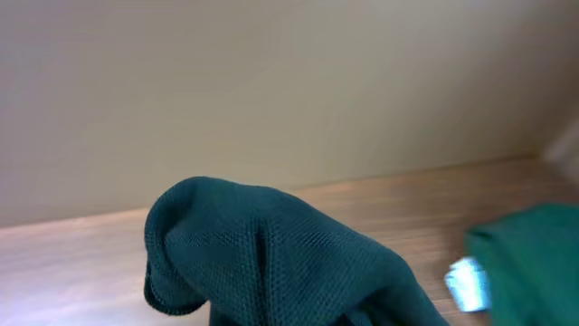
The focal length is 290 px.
The range from the camera to the point at 142,87 is 15 inches.
Looking through the camera, the point at 26,181 is about 18 inches away.
From where the picture was taken, the point at 356,31 is about 15 inches away.
Checking the point at 427,163 against the point at 408,27, the farther from the camera turns out to be the point at 427,163.
